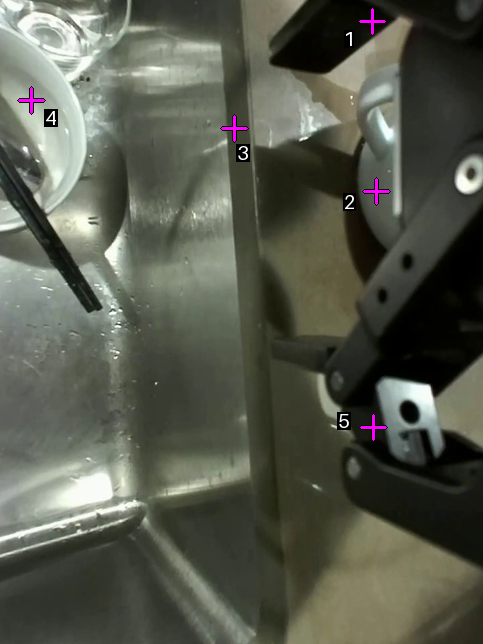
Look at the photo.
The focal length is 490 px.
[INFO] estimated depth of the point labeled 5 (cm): 11.5
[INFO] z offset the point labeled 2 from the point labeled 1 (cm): 7.7
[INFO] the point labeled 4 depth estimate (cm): 27.7
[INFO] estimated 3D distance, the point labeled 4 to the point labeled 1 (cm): 22.0
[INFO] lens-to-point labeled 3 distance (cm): 20.5
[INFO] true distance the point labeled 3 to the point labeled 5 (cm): 14.3
